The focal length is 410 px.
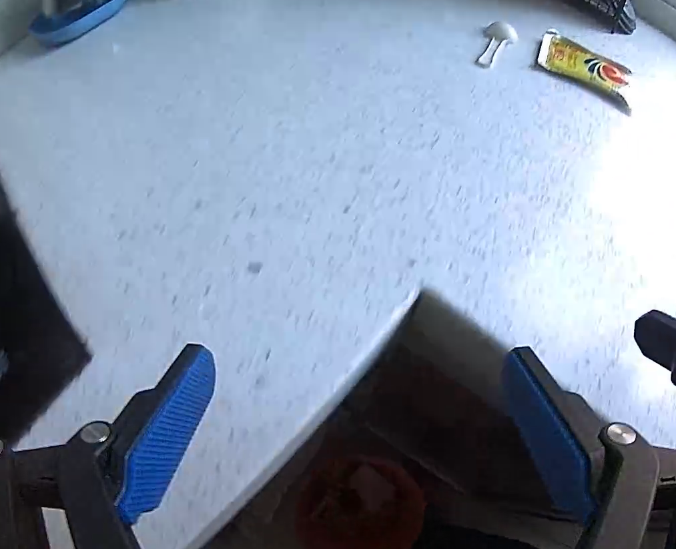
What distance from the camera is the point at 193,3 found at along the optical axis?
12.72 inches

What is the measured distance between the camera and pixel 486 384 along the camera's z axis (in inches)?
7.80

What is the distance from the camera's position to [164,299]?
0.189 meters

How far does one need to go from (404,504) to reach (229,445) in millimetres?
656

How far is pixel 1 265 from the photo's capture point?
19.0cm

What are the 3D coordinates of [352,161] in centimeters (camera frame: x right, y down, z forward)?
(0.8, -6.4, 22.7)

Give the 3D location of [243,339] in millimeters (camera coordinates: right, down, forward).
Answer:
(-43, 30, 181)

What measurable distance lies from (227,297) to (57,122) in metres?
0.218

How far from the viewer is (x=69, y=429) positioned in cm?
15.7

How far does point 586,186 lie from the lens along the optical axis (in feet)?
0.725

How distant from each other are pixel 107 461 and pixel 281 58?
285mm

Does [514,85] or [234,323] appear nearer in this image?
[234,323]

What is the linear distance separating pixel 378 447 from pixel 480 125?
0.729 m

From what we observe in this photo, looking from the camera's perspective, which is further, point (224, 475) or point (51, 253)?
point (51, 253)

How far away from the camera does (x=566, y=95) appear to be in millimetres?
262

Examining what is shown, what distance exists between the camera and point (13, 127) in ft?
0.823

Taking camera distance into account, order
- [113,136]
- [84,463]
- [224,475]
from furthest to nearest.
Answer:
[113,136] → [224,475] → [84,463]

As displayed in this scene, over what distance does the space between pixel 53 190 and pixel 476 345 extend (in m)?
0.271

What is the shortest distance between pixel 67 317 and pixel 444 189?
217 millimetres

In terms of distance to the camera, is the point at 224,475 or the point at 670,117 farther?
the point at 670,117

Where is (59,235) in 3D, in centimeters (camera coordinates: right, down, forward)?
(-16.8, -1.9, 20.4)

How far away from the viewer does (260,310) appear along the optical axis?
0.617 feet

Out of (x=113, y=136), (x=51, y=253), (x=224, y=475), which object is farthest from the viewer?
(x=113, y=136)
